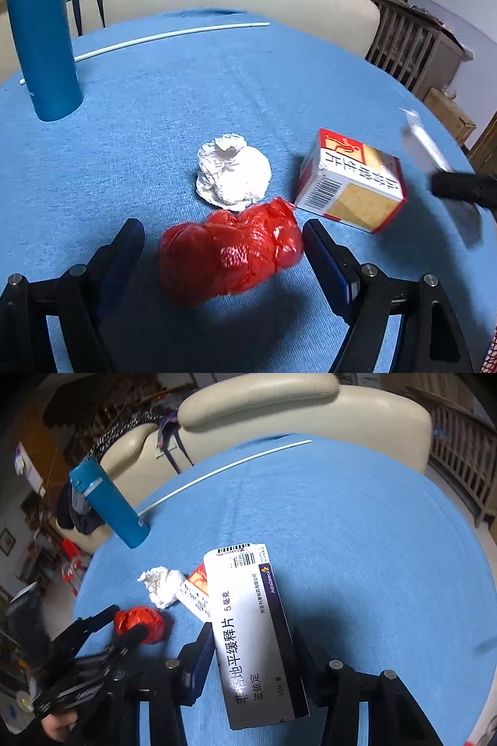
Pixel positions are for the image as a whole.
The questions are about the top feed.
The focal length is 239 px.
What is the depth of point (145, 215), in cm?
16.0
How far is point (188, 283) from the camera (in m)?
0.097
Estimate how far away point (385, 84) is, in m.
0.404
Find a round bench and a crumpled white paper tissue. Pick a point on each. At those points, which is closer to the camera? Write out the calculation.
Round bench: pixel (152, 109), depth ≈ 24.1 cm
Crumpled white paper tissue: pixel (231, 173), depth ≈ 15.7 cm
Compare the depths: 15.7 < 24.1
Closer to the camera: crumpled white paper tissue
